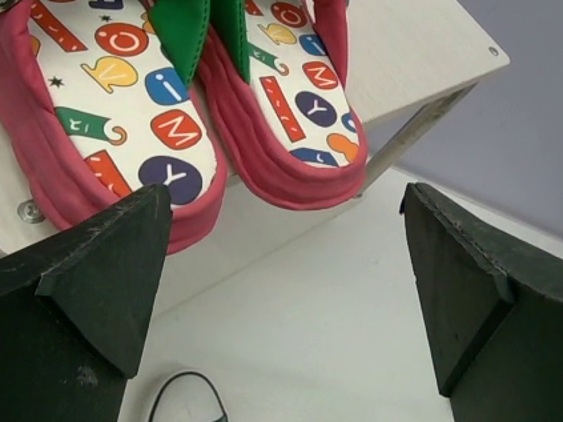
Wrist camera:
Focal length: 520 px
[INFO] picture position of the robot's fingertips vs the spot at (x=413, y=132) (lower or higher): lower
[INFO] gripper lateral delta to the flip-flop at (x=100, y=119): 3.2 inches left
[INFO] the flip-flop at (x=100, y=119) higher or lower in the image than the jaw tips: higher
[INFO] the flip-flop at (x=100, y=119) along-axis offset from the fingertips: 2.5 inches
